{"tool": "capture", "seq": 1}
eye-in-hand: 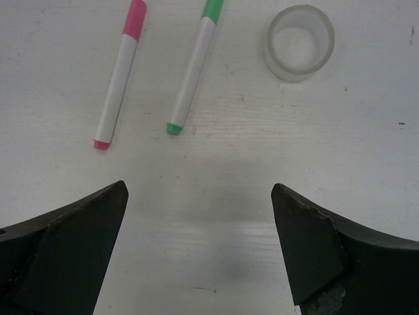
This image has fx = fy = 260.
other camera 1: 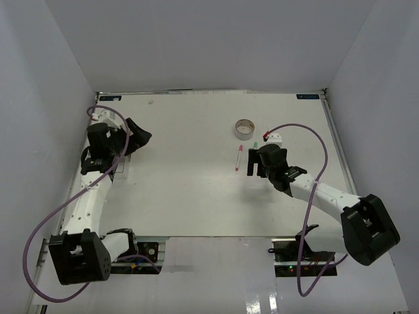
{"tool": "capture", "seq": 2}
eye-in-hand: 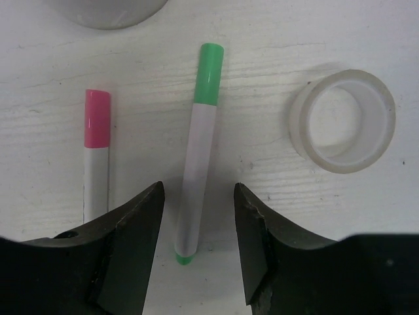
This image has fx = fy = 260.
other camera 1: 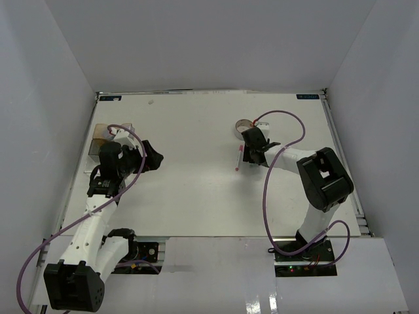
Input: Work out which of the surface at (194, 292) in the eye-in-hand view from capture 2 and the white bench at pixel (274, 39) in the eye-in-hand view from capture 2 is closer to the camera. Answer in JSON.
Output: {"estimate": "white bench at pixel (274, 39) in the eye-in-hand view from capture 2"}
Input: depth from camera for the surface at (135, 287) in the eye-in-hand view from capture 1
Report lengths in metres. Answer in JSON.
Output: {"estimate_m": 0.212}
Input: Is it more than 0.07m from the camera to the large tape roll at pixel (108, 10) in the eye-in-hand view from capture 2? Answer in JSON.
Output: {"estimate": true}
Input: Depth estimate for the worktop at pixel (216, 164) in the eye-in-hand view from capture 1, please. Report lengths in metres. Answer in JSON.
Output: {"estimate_m": 0.207}
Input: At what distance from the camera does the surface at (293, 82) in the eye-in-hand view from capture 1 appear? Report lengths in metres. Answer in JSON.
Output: {"estimate_m": 0.203}
